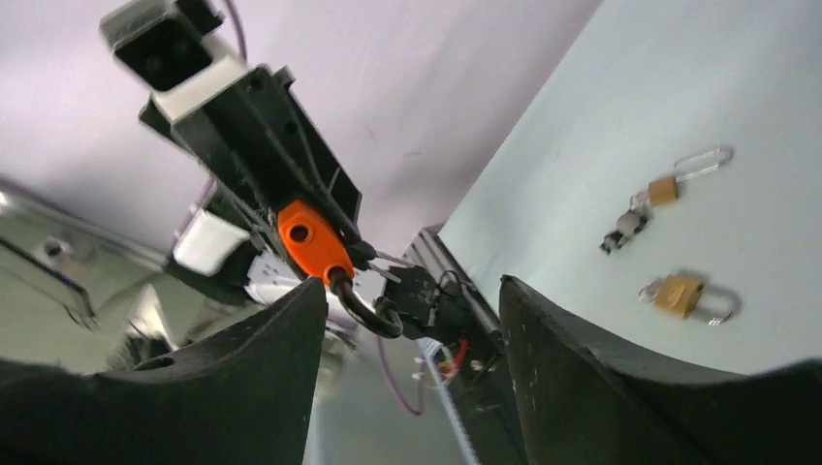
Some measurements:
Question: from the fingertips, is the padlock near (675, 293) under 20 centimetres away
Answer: No.

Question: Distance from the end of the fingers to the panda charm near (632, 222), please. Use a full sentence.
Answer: Measured from the fingertips, the panda charm near (632, 222) is 39.9 centimetres away.

